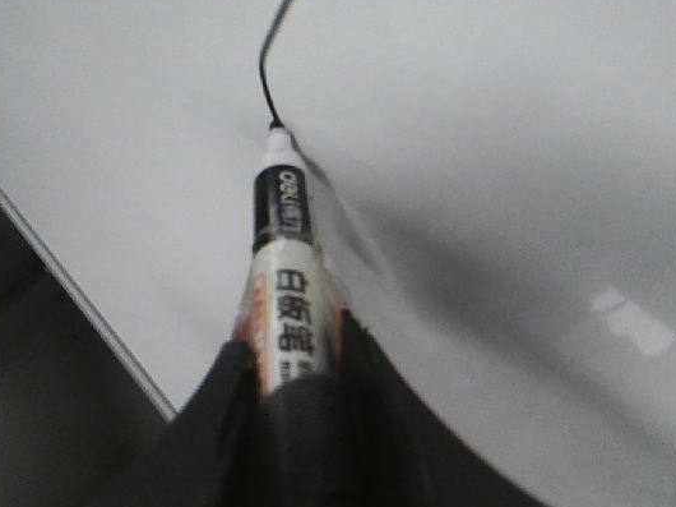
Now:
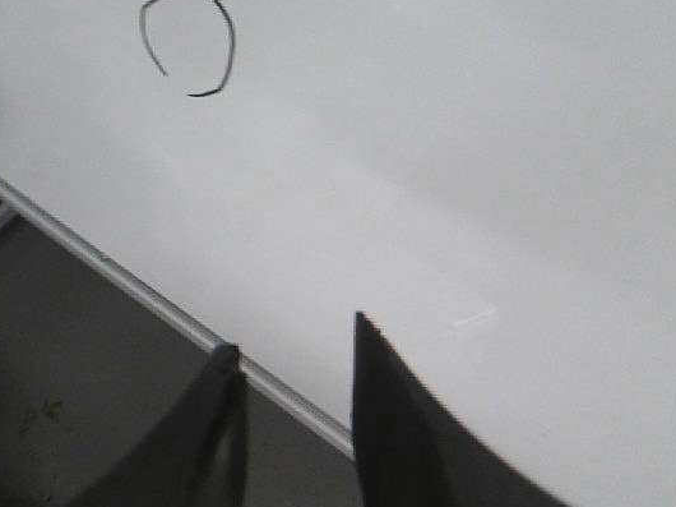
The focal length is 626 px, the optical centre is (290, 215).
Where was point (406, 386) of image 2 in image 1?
on the gripper
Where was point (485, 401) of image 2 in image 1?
out of view
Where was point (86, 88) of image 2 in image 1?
[141, 224]
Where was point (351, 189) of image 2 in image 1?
out of view
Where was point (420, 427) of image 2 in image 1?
on the gripper
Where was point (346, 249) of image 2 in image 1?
out of view
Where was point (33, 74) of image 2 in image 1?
[81, 180]
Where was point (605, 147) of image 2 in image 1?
out of view
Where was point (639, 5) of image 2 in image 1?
out of view
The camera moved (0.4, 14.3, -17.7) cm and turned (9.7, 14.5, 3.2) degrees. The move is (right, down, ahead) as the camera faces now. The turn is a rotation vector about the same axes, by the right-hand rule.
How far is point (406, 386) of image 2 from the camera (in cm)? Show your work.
In image 1: it moves with the camera, so can't triangulate
Depth ≈ 9.3 cm
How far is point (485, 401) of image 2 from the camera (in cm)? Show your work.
In image 1: out of view, so can't triangulate
Depth ≈ 34.1 cm
